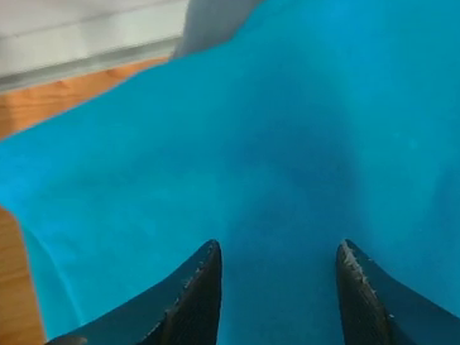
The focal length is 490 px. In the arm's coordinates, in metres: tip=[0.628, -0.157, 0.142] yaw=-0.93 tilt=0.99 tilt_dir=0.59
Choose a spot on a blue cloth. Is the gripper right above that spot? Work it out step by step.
Blue cloth: pixel (422, 108)
Where the gripper would land: (280, 255)
Gap right in the image ~ 0.043 m
Gap up in the image ~ 0.045 m
Image right, in the arm's axes = (cos(yaw), sin(yaw)) = (cos(-0.93), sin(-0.93)) = (0.598, -0.802)
Image up, in the arm's axes = (-sin(yaw), cos(yaw)) = (0.802, 0.598)
Move = gap right * image right + gap up * image up = 0.043 * (0.598, -0.802) + 0.045 * (0.802, 0.598) = (0.062, -0.008) m
Goal = tip + move = (0.628, -0.157) + (0.062, -0.008) = (0.690, -0.165) m
Distance to move = sqrt(0.062**2 + (-0.008)**2) = 0.063 m
Lined up (within 0.02 m)? 0.063 >= 0.02, so no
